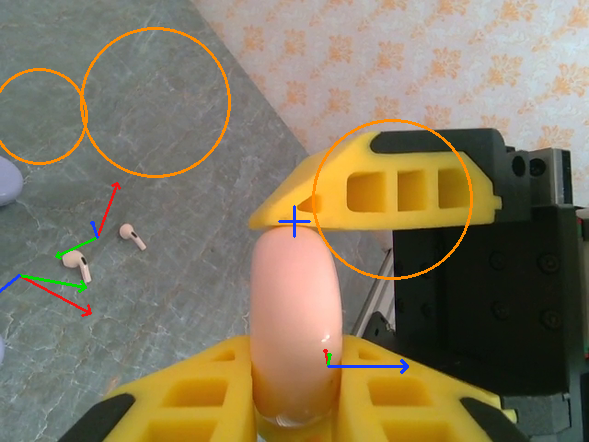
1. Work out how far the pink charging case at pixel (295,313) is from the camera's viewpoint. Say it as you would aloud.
Seventy-two millimetres
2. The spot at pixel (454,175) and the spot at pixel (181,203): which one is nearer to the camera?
The spot at pixel (454,175)
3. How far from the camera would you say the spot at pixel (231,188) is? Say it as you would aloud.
Five hundred twenty-two millimetres
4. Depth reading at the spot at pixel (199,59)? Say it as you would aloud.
Six hundred twenty-eight millimetres
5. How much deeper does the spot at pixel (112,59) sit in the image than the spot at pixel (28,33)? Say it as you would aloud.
Seventy-one millimetres
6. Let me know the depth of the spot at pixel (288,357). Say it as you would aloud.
Seventy millimetres
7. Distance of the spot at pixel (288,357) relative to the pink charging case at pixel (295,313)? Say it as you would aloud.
Eight millimetres
